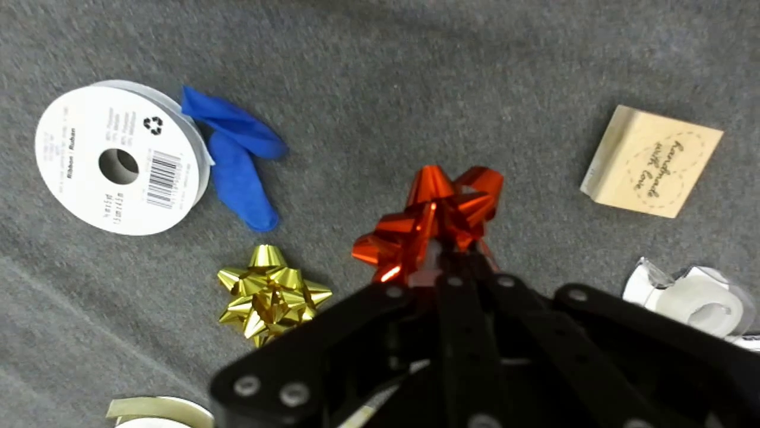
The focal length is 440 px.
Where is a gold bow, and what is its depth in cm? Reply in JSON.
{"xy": [271, 297], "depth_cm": 26.2}
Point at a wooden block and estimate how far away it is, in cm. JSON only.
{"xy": [665, 163], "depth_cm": 23.1}
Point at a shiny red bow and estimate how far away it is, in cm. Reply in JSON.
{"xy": [425, 223], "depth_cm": 15.7}
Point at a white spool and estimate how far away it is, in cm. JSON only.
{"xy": [78, 148], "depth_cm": 22.2}
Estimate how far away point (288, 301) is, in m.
0.261
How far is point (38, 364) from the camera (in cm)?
30.6
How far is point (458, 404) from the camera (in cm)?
7.3
